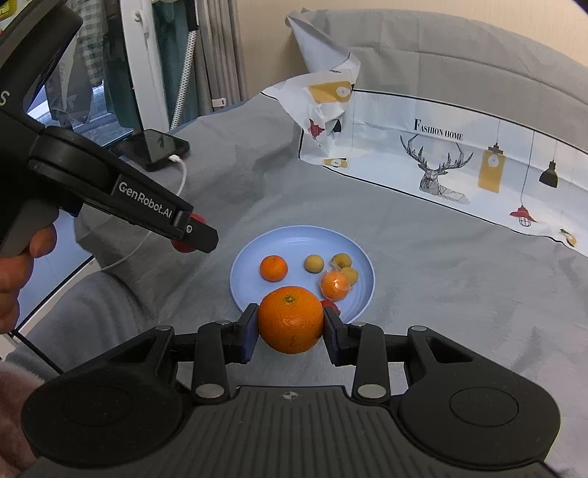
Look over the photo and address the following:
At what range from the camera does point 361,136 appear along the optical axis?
0.652 m

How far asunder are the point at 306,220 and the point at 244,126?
0.672 ft

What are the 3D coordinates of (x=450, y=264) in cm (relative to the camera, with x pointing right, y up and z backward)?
(25.1, -2.8, -38.5)

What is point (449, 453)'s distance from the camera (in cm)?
3.4

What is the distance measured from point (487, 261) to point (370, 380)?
1.458 feet

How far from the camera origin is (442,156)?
1.863 ft

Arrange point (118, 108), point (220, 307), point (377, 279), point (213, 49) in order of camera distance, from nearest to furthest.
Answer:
point (220, 307), point (377, 279), point (213, 49), point (118, 108)

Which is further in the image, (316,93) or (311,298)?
(316,93)

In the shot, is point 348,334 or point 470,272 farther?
point 470,272

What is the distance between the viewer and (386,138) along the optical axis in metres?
0.623

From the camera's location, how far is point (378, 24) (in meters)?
0.486

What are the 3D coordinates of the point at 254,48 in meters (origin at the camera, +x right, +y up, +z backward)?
(-0.142, 0.757, -0.847)

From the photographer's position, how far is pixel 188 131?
1.347ft

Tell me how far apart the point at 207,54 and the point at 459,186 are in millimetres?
820

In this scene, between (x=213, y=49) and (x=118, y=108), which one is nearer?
(x=213, y=49)

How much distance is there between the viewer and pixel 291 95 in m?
0.563

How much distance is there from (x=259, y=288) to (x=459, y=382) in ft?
1.064

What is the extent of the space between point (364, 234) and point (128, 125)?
208.0cm

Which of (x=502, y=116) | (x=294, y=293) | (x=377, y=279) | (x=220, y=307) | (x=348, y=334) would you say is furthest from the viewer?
(x=502, y=116)

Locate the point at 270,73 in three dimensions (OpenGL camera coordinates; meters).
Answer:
(-0.081, 0.652, -0.885)

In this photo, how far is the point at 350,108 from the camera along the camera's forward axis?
24.64 inches

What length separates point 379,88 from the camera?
56.5 cm

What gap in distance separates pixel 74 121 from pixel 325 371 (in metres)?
1.478
